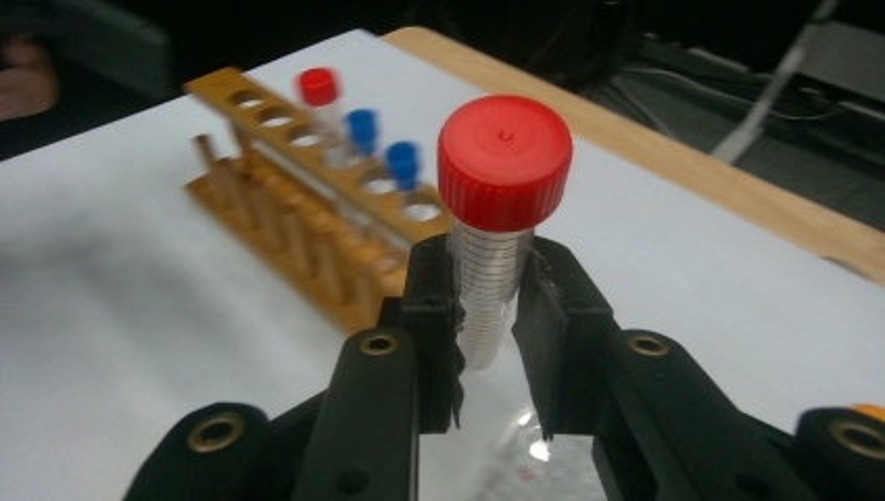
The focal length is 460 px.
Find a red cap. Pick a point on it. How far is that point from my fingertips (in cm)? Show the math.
Where the fingertips would meet: pixel (477, 276), depth ≈ 11.2 cm
Red cap: pixel (506, 138), depth ≈ 5.7 cm
Ahead = object depth - fingertip depth = 5.7 - 11.2 = -5.5 cm
Right of the fingertips ≈ -0.1 cm
Down from the fingertips ≈ -2.0 cm
Straight-line distance = √(ahead² + right² + down²) = √((-5.5)² + (-0.1)² + (-2.0)²) = 5.9 cm
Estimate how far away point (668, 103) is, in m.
1.670
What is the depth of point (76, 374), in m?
0.254
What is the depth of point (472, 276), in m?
0.087
